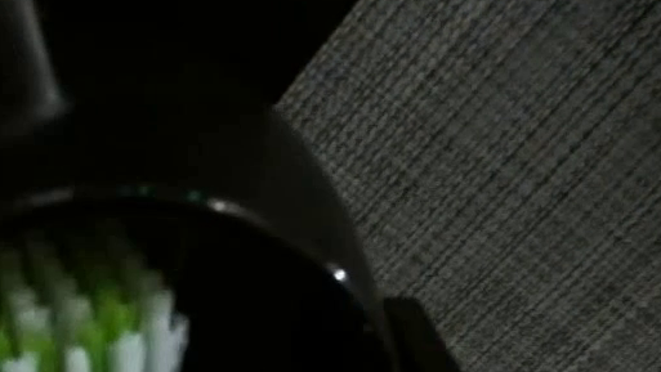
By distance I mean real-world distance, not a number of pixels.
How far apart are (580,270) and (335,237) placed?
0.127m

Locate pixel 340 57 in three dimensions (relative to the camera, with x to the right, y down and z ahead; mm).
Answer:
(2, -30, 226)

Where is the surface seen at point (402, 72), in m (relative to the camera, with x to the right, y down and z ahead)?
(0.016, -0.026, 0.230)

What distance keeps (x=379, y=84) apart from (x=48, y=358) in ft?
0.395

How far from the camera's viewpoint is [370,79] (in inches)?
9.02

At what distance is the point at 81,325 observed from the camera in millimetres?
135

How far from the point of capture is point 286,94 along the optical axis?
0.743 ft

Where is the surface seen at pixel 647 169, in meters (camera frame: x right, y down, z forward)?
(0.076, -0.003, 0.249)

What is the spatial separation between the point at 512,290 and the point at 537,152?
1.51 inches

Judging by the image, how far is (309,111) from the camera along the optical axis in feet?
0.753

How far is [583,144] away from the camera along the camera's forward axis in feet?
0.800

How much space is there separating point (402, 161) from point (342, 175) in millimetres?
15

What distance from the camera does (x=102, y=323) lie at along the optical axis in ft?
0.452

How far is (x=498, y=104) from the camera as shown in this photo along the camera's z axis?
237mm

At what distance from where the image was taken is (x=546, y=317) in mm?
262

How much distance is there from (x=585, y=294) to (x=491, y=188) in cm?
4.2

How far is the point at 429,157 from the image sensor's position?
23.9 centimetres
